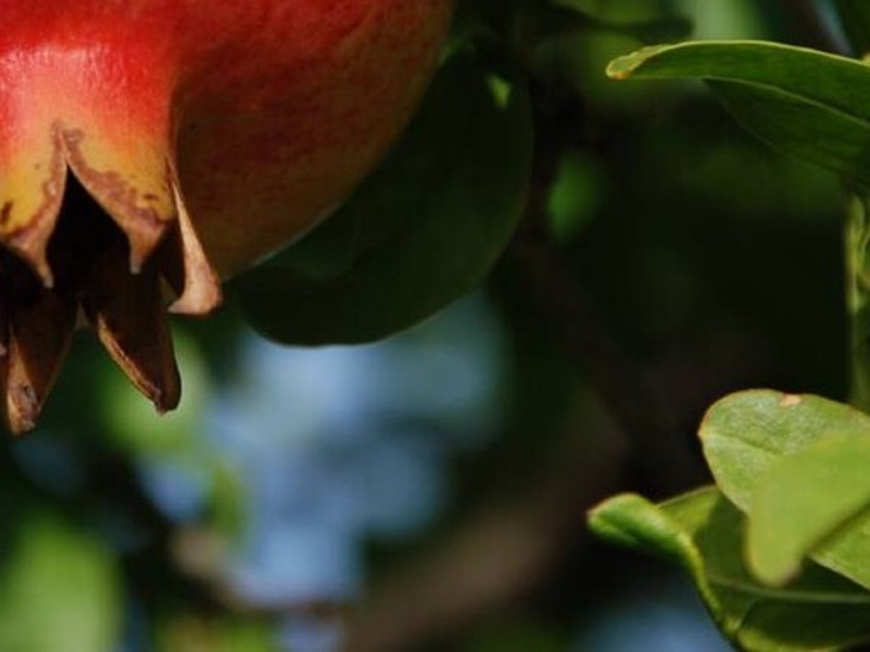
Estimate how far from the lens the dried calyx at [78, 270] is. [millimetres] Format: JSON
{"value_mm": 370}
